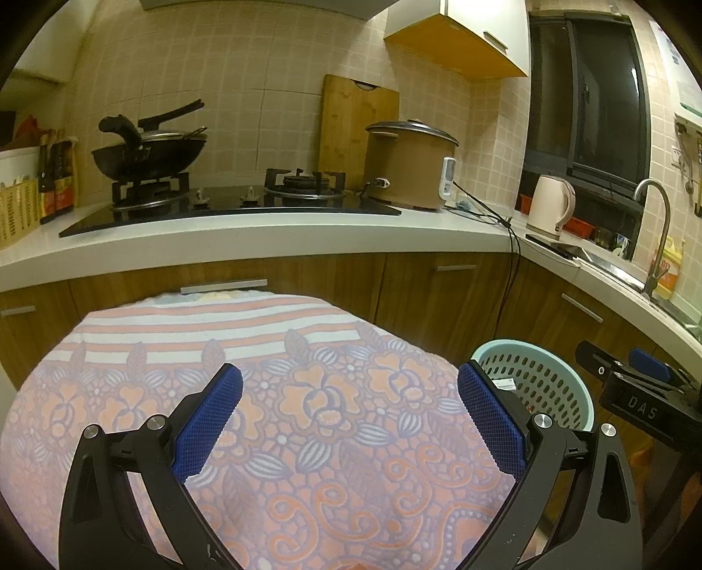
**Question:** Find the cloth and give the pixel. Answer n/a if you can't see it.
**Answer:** x=272, y=395

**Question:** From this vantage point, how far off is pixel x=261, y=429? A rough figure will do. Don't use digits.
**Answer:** two hundred nine millimetres

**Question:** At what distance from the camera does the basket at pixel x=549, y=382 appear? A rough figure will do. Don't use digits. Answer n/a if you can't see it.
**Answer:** four hundred thirty-two millimetres

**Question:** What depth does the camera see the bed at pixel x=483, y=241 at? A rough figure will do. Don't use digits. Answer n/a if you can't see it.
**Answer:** n/a

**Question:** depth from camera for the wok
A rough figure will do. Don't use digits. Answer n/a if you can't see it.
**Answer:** three hundred seventy millimetres

